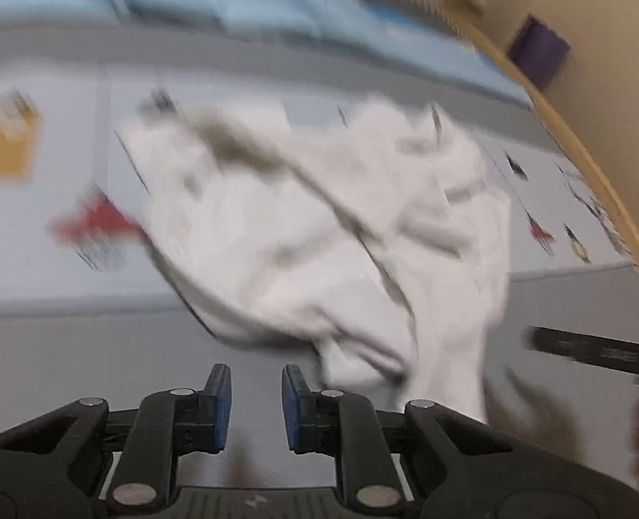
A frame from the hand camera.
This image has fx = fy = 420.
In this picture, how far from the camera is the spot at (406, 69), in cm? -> 74.5 centimetres
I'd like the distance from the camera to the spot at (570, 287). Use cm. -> 55.5 centimetres
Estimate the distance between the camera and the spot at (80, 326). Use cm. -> 24.3 centimetres
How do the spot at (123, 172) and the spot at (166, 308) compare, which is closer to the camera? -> The spot at (166, 308)
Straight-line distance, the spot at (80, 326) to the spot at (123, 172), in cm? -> 15.1 centimetres
